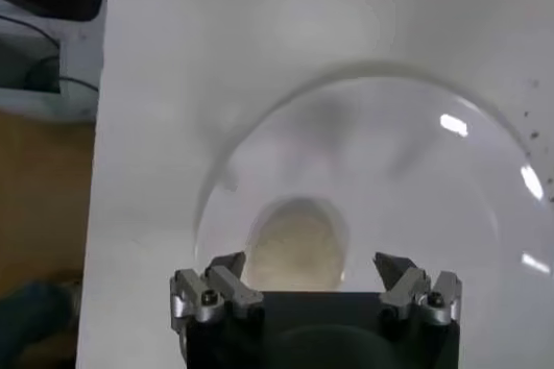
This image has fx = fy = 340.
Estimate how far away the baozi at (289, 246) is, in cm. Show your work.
Actual span ≈ 7.8 cm
Edge pixels: (253, 246), (344, 246)
Span in the image = 344 - 253 = 91 px
Depth = focal length × actual span / span in the image = 340 × 7.8 / 91 = 29.1 cm
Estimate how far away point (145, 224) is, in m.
0.28
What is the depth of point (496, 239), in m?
0.30
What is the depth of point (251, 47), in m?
0.28
